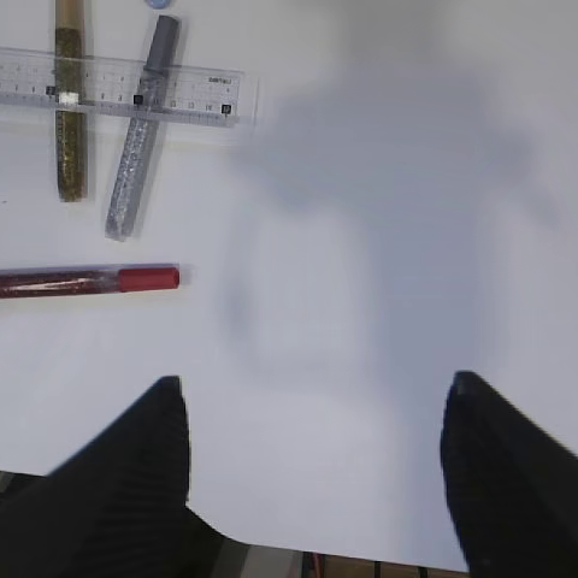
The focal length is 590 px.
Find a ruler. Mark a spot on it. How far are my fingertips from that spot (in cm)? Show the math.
Where the fingertips would meet: pixel (313, 390), depth ≈ 12.1 cm
Ruler: pixel (202, 96), depth ≈ 34.4 cm
Forward = object depth − fingertip depth = 34.4 − 12.1 = 22.3 cm
Right of the fingertips ≈ -6.7 cm
Down from the fingertips ≈ -12.4 cm
Straight-line distance = √(forward² + right² + down²) = √(22.3² + (-6.7)² + (-12.4)²) = 26.4 cm
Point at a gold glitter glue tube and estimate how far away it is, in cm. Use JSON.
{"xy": [69, 21], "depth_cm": 34.2}
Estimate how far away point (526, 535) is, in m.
0.080
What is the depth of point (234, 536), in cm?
35.6
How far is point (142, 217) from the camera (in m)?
0.353
